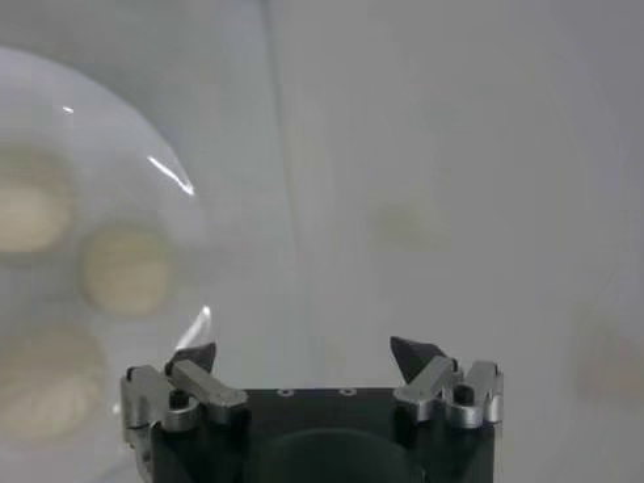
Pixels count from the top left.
Need to know the nearer one: the spot at [618, 169] or the spot at [251, 36].
[A] the spot at [618, 169] [B] the spot at [251, 36]
A
nearer the camera? the spot at [402, 88] or the spot at [97, 264]
[A] the spot at [402, 88] [B] the spot at [97, 264]
B
How far does the spot at [618, 169] sit from the spot at [402, 88]?
[A] 373 mm [B] 219 mm [C] 128 mm [D] 635 mm
B
